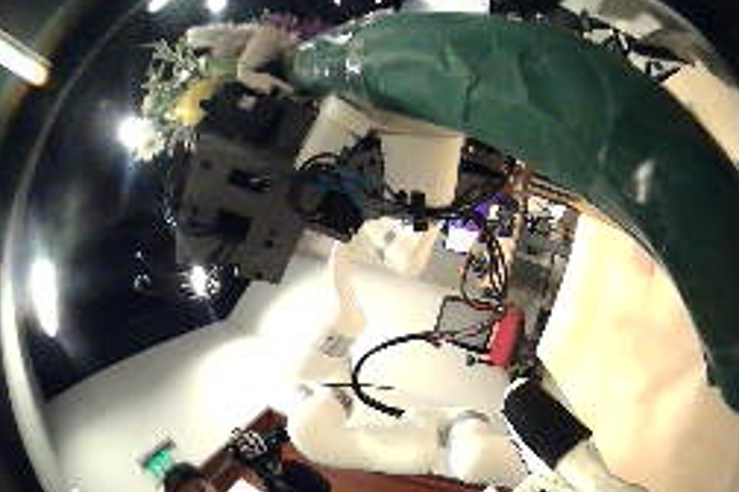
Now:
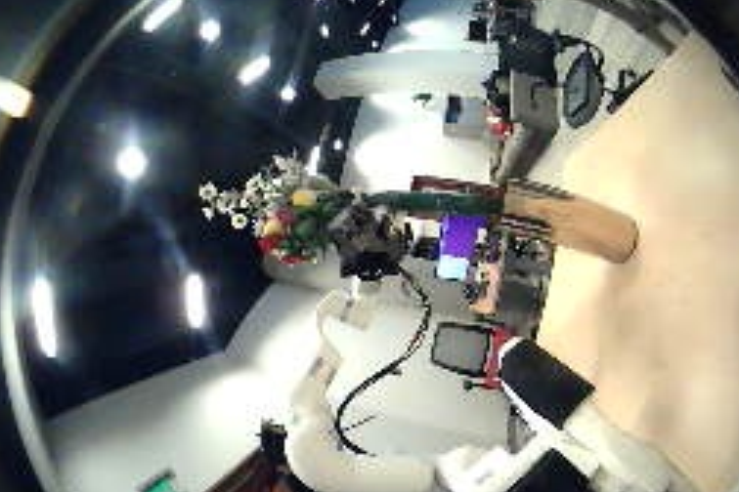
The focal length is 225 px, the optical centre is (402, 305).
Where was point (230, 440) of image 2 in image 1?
[231, 408]
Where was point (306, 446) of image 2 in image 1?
[310, 424]
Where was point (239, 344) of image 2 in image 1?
[241, 312]
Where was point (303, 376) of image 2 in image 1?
[307, 346]
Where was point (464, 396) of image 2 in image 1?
[467, 373]
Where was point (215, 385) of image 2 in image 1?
[217, 353]
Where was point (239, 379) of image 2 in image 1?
[240, 346]
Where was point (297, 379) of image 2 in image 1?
[301, 349]
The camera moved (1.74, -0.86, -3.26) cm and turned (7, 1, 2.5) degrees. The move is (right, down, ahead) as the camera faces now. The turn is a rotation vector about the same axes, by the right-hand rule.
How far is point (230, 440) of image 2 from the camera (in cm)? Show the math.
In image 1: (231, 408)
Lens distortion: too large to triangulate
Depth ≈ 139.5 cm
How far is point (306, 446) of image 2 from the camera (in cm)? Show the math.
In image 1: (310, 424)
Lens distortion: too large to triangulate
Depth ≈ 33.6 cm
